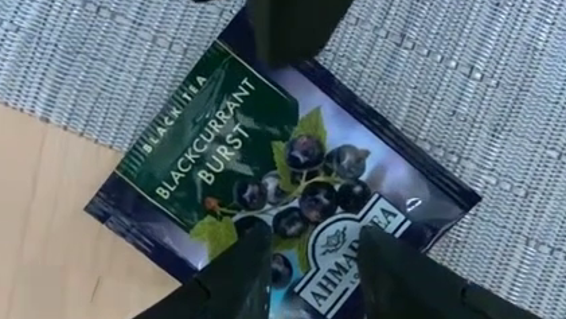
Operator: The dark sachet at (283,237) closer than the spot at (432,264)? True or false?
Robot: False
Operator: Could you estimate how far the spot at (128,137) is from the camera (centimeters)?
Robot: 11.1 cm
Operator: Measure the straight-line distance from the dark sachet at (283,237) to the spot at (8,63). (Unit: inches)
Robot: 3.3 in
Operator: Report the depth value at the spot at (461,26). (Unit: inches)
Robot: 4.5 in
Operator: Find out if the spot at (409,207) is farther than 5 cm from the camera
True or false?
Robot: True
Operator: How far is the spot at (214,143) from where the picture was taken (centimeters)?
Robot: 10.6 cm
